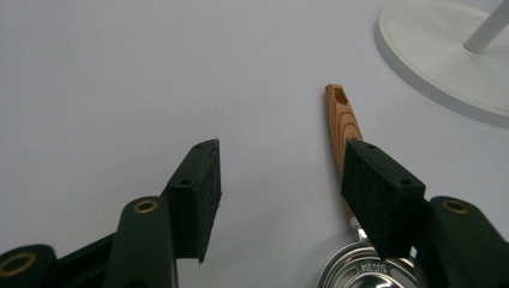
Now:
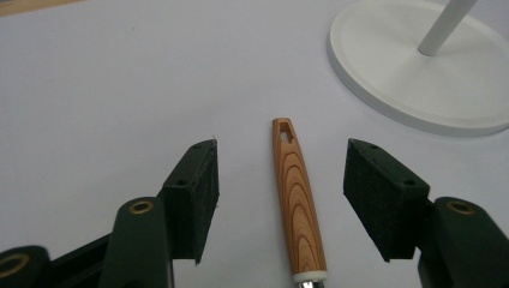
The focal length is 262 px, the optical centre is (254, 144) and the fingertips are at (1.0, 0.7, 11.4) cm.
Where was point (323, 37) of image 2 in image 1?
[371, 27]
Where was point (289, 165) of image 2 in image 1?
[346, 122]
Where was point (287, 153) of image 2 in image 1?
[343, 112]
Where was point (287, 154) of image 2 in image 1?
[343, 113]
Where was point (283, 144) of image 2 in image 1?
[339, 105]
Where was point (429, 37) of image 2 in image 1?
[474, 37]
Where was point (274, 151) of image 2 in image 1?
[327, 112]
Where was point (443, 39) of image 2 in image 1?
[488, 40]
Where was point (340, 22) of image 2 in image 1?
[388, 14]
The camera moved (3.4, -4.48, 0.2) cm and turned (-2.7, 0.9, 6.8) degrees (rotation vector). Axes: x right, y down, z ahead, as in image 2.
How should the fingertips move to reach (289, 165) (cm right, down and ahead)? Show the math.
Match in image 1: (346, 122)
Lens distortion: small
Corrected for the turn = (346, 122) rotated by (2.7, -0.9, -6.8) degrees = (338, 99)
Shift in y = 99 − 165 = -66 px
Pixels from centre = 99 − 144 = -45 px
Depth = (focal length × move down − pixels from centre × move ahead) ÷ shift = (262 × (-4.48) − (-45) × 0.2) ÷ (-66) = (-1173.76 − (-9)) ÷ (-66) = -1164.76 ÷ (-66) = 17.6 cm
Right of the camera = (x − centre x) × depth ÷ focal length = (289 − 254) × 17.6 ÷ 262 = 2.4 cm
Down from the camera = (y − centre y) × depth ÷ focal length = (165 − 144) × 17.6 ÷ 262 = 1.4 cm
Offset = (right, down, depth) − fingertips = (2.4, 1.4, 17.6) − (1.0, 0.7, 11.4) = (1.4, 0.7, 6.2) cm
If I closed now, would that point be between the fingertips? no
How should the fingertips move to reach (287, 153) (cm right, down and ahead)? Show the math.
Match in image 1: (343, 112)
Lens distortion: small
Corrected for the turn = (343, 112) rotated by (2.7, -0.9, -6.8) degrees = (334, 89)
Shift in y = 89 − 153 = -64 px
Pixels from centre = 89 − 144 = -55 px
Depth = (focal length × move down − pixels from centre × move ahead) ÷ shift = (262 × (-4.48) − (-55) × 0.2) ÷ (-64) = (-1173.76 − (-11)) ÷ (-64) = -1162.76 ÷ (-64) = 18.2 cm
Right of the camera = (x − centre x) × depth ÷ focal length = (287 − 254) × 18.2 ÷ 262 = 2.3 cm
Down from the camera = (y − centre y) × depth ÷ focal length = (153 − 144) × 18.2 ÷ 262 = 0.6 cm
Offset = (right, down, depth) − fingertips = (2.3, 0.6, 18.2) − (1.0, 0.7, 11.4) = (1.3, -0.1, 6.8) cm
If I closed now, would that point be between the fingertips? no
